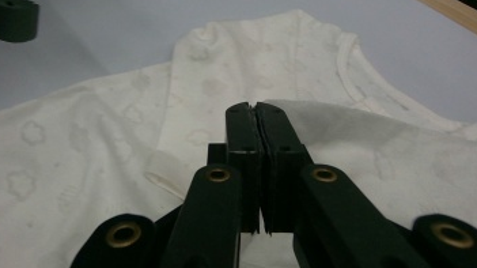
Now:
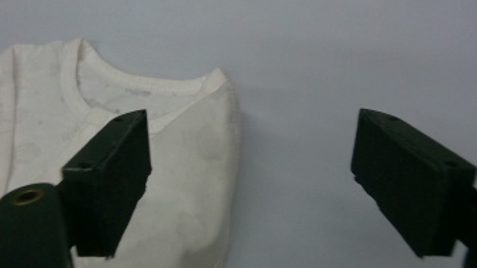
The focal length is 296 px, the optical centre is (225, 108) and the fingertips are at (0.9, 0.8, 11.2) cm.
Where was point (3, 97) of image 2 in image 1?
[290, 45]
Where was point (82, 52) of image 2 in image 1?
[353, 46]
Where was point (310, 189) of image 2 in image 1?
out of view
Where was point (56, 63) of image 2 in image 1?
[332, 43]
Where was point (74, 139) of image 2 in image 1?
[348, 111]
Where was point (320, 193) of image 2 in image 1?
out of view
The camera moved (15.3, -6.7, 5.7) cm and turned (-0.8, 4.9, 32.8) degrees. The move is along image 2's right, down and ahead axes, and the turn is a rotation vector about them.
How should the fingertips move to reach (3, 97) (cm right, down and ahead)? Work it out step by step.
In image 1: (290, 45)
Lens distortion: small
With the camera's turn undone = (290, 45) rotated by (0.8, -4.9, -32.8) degrees = (220, 23)
Parallax in x = 220 − 3 = 217 px
Pixels from centre = 220 − 225 = -5 px
Depth = (focal length × move right − pixels from centre × move ahead) / parallax = (296 × 15.3 − (-5) × 5.7) / 217 = (4528.8 − (-28.5)) / 217 = 4557.3 / 217 = 21.0 cm
Right of the camera ≈ -16.0 cm
Down from the camera ≈ -0.8 cm
Offset = (right, down, depth) − fingertips = (-16.0, -0.8, 21.0) − (0.9, 0.8, 11.2) = (-16.9, -1.6, 9.8) cm
If I closed now, would that point be between the fingertips? no
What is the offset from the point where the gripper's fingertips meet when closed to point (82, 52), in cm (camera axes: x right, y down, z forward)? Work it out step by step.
In image 1: (353, 46)
Lens distortion: small
With the camera's turn undone = (353, 46) rotated by (0.8, -4.9, -32.8) degrees = (273, -8)
Parallax in x = 273 − 82 = 191 px
Pixels from centre = 273 − 225 = 48 px
Depth = (focal length × move right − pixels from centre × move ahead) / parallax = (296 × 15.3 − 48 × 5.7) / 191 = (4528.8 − 273.6) / 191 = 4255.2 / 191 = 22.3 cm
Right of the camera = (x − centre x) × depth / focal length = (82 − 225) × 22.3 / 296 = -10.8 cm
Down from the camera = (y − centre y) × depth / focal length = (52 − 108) × 22.3 / 296 = -4.2 cm
Offset = (right, down, depth) − fingertips = (-10.8, -4.2, 22.3) − (0.9, 0.8, 11.2) = (-11.7, -5.0, 11.1) cm
If I closed now, would that point be between the fingertips? no
